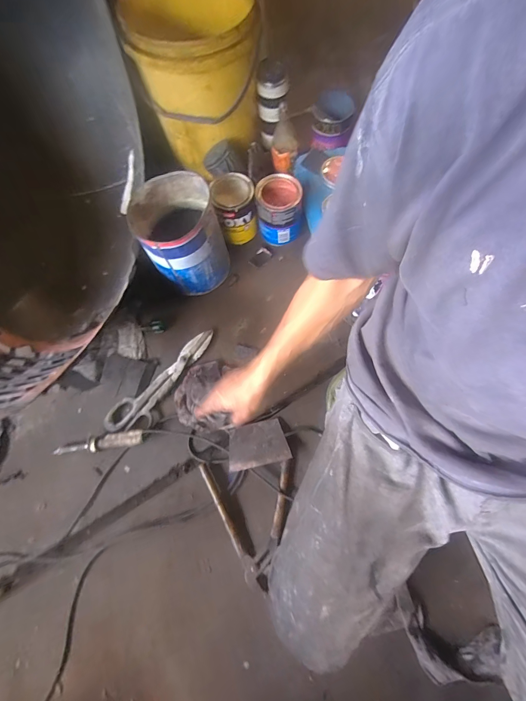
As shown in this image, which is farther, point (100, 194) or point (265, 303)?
point (100, 194)

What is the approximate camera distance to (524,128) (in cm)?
14.4

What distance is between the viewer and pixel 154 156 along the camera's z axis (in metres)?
0.87

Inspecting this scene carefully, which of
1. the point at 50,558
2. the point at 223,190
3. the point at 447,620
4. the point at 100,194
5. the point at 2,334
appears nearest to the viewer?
the point at 447,620

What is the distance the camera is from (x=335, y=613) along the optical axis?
15.22 inches

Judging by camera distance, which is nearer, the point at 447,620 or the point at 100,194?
the point at 447,620

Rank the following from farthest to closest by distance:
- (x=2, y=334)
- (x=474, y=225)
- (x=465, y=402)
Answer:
(x=2, y=334), (x=465, y=402), (x=474, y=225)

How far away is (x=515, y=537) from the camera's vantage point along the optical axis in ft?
1.23

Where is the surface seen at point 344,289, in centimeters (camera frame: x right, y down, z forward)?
(10.6, -7.8, 42.4)

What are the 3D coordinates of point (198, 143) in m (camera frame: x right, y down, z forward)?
(-0.153, -0.497, 0.822)

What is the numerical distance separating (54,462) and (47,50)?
84.7cm

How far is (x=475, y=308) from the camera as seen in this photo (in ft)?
0.76

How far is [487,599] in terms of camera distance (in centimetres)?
54.2

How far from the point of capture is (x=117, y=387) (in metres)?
0.73

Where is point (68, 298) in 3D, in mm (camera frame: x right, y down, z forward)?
(-442, -116, 780)

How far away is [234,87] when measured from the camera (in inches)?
29.11

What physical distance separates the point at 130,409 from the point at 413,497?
55.6cm

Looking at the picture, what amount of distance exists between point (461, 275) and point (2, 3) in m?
0.97

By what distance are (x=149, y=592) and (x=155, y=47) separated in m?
1.00

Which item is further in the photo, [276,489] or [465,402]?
[276,489]

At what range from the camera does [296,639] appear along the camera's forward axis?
404 mm

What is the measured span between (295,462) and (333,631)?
0.28 m

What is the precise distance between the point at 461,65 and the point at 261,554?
0.67m
